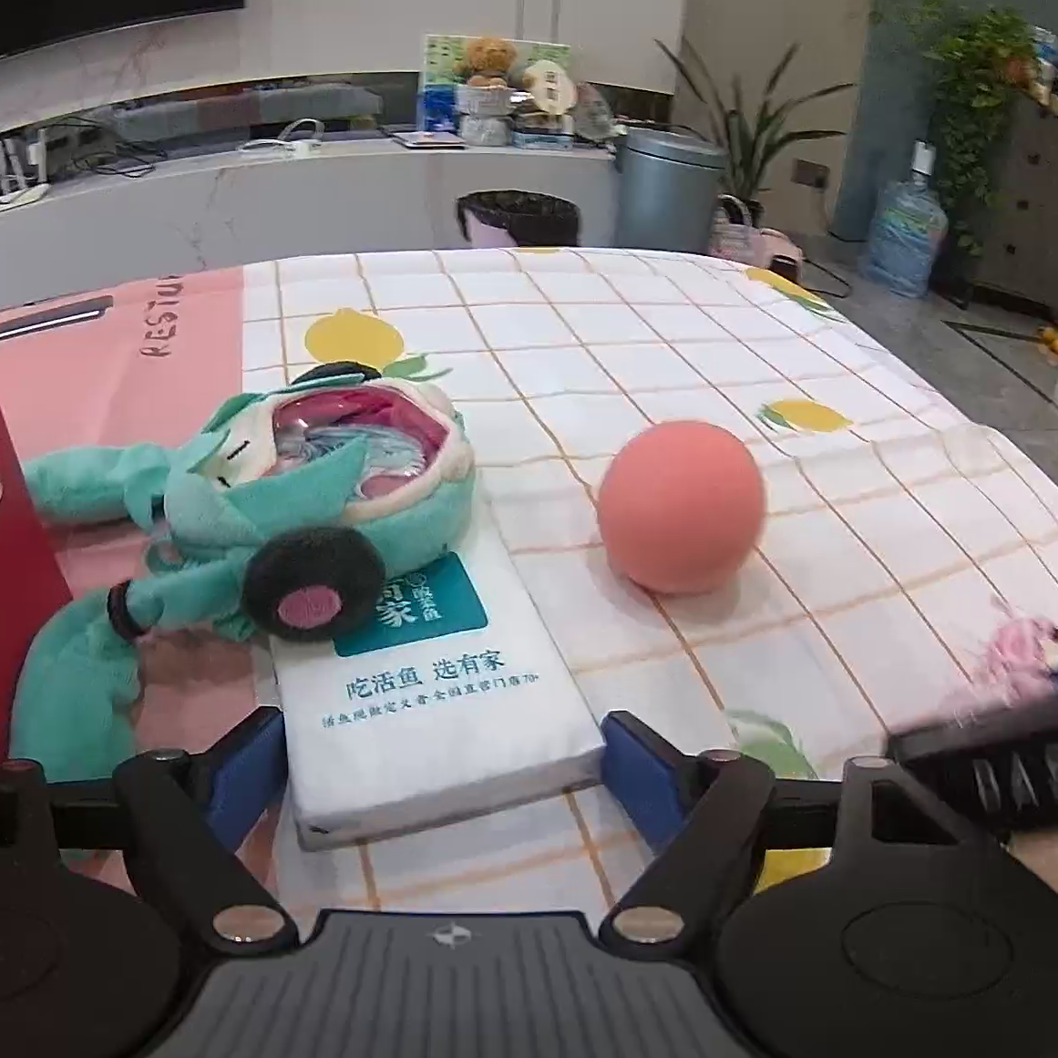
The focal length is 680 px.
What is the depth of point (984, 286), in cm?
180.2
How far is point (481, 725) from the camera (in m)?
0.138
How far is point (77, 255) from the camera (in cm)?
123.6
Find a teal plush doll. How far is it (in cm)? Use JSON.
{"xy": [275, 512], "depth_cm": 15.2}
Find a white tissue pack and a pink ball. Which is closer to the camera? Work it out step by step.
White tissue pack: pixel (439, 722), depth ≈ 13.9 cm
Pink ball: pixel (681, 518), depth ≈ 17.3 cm
Compare the depths: 13.9 < 17.3
Closer to the camera: white tissue pack
